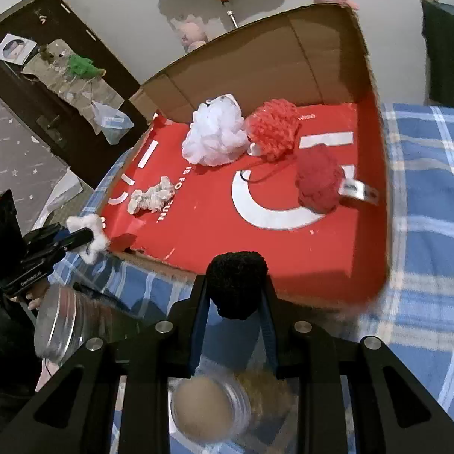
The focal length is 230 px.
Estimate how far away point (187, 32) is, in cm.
89.0
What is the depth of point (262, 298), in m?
0.098
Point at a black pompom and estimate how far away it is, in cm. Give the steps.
Position in the image: (236, 277)
Opposite edges: (207, 285), (263, 285)
Apparent size = 263 - 207 = 56 px
True size: about 2.7 cm
Distance = focal length * true size / apparent size = 230 * 2.7 / 56 = 11.1 cm
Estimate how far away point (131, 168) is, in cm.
35.1
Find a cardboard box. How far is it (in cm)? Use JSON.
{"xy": [305, 55], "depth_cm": 21.4}
